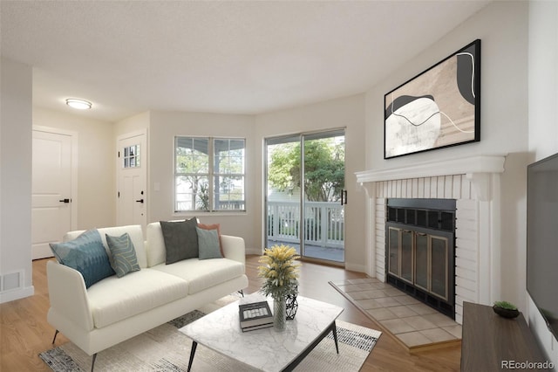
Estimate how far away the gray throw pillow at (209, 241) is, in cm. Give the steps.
Endpoints: (209, 229), (209, 259)
Actual size ≈ 32.1 cm
Apparent size = 259 - 229 = 30 px
Focal length ≈ 270 px
Distance = focal length · actual size / apparent size = 270 · 32.1 / 30 = 288.9 cm
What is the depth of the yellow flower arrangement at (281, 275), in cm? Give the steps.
Endpoints: (277, 244), (277, 299)
Actual size ≈ 33.5 cm
Apparent size = 299 - 244 = 55 px
Distance = focal length · actual size / apparent size = 270 · 33.5 / 55 = 164.5 cm
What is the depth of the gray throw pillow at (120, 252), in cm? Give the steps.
Endpoints: (108, 234), (119, 277)
Actual size ≈ 37.9 cm
Apparent size = √((119 - 108)² + (277 - 234)²) = 44 px
Distance = focal length · actual size / apparent size = 270 · 37.9 / 44 = 232.6 cm
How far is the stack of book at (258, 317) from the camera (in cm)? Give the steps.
Endpoints: (238, 318), (272, 312)
Actual size ≈ 21.2 cm
Apparent size = √((272 - 238)² + (318 - 312)²) = 35 px
Distance = focal length · actual size / apparent size = 270 · 21.2 / 35 = 163.5 cm
